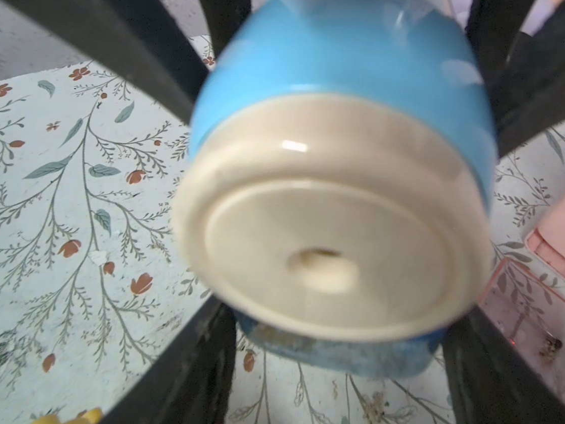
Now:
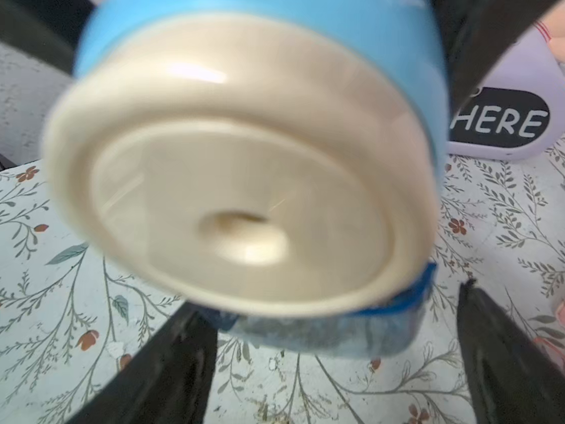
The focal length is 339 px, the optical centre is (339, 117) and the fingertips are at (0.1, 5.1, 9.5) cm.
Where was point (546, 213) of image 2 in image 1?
[525, 153]
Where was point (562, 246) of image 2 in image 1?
[537, 183]
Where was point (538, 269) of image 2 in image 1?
[512, 202]
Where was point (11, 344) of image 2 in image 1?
out of view
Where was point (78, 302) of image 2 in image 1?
[59, 214]
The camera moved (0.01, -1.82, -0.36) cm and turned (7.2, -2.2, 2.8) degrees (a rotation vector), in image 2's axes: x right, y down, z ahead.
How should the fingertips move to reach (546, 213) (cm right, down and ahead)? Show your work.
Match in image 1: (525, 153)
Lens distortion: small, but non-square pixels can throw off triangulation
Estimated depth ≈ 28.5 cm
Right of the camera ≈ 17.5 cm
Down from the camera ≈ 7.6 cm
From the fingertips = (right, down, depth) − fingertips = (17.5, 7.6, 28.5) − (0.1, 5.1, 9.5) = (17.4, 2.5, 19.0) cm
Between the fingers? no
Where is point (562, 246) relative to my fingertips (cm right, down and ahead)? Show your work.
Match in image 1: (537, 183)
Lens distortion: small, but non-square pixels can throw off triangulation
Estimated depth ≈ 26.1 cm
Right of the camera ≈ 17.3 cm
Down from the camera ≈ 9.3 cm
From the fingertips = (right, down, depth) − fingertips = (17.3, 9.3, 26.1) − (0.1, 5.1, 9.5) = (17.2, 4.2, 16.6) cm
Between the fingers? no
